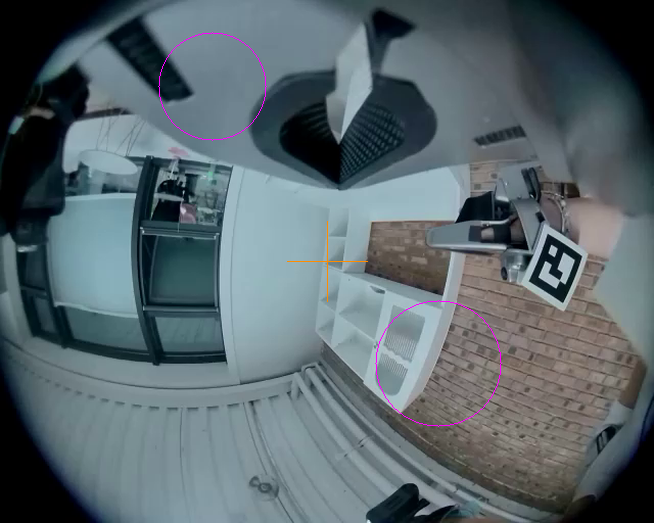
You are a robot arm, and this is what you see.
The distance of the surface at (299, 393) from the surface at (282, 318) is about 1.01m.
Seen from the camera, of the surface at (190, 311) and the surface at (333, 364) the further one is the surface at (333, 364).
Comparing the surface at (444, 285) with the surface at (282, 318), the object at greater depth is the surface at (282, 318).
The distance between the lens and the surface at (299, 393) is 1.52m.
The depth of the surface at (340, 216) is 1.34m.
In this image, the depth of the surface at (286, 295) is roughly 1.52m.
